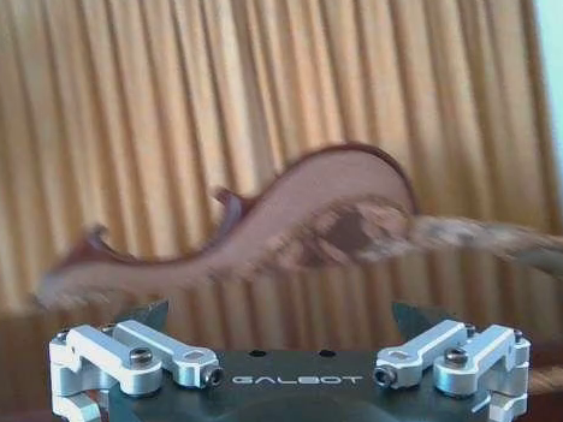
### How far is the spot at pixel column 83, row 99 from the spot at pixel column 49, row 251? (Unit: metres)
Around 0.857 metres

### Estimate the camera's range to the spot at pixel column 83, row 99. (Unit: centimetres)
Around 247.0 centimetres

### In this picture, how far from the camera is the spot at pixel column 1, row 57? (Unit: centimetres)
Around 243.4 centimetres

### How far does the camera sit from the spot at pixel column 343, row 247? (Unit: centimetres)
Around 172.0 centimetres

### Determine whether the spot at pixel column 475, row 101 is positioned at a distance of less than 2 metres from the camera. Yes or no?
No

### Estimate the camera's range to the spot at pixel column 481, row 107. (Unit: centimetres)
Around 259.3 centimetres

